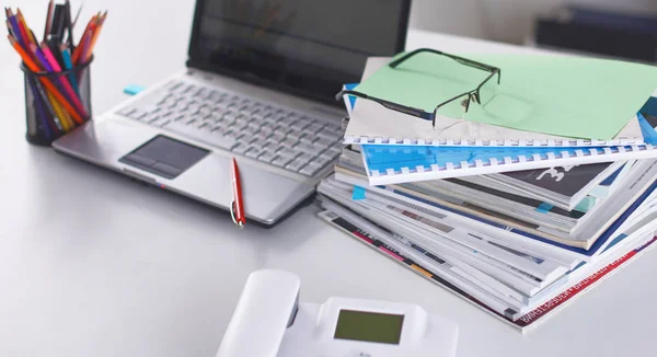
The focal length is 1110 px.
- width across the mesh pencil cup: 0.09m
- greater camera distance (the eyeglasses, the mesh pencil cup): the mesh pencil cup
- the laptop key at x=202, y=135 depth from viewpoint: 1.23m
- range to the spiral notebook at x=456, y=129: 1.07m
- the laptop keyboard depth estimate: 1.25m
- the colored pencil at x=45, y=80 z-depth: 1.20m
